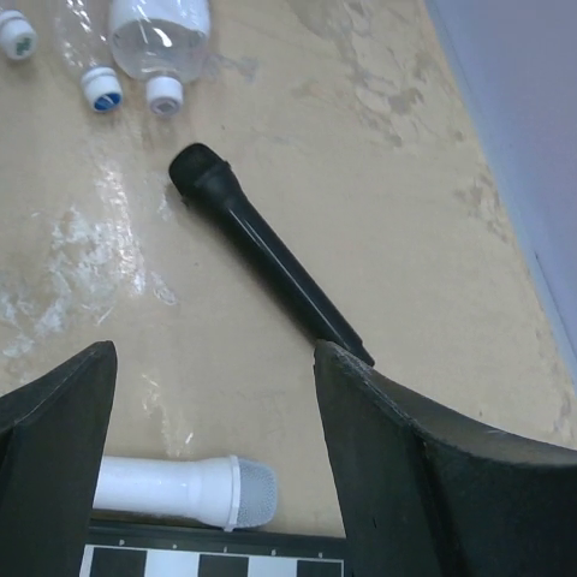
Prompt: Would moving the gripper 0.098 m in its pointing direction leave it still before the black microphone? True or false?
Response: True.

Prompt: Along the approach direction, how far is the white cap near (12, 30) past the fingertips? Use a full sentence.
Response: The fingertips would come level with the white cap near (12, 30) after a forward move of 0.316 m.

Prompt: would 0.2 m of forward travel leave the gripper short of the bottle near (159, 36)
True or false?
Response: True.

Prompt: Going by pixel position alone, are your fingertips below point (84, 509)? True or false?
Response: False.

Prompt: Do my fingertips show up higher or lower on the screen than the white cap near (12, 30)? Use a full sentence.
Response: In the photo, the fingertips appear lower than the white cap near (12, 30).

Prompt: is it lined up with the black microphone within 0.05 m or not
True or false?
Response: False.

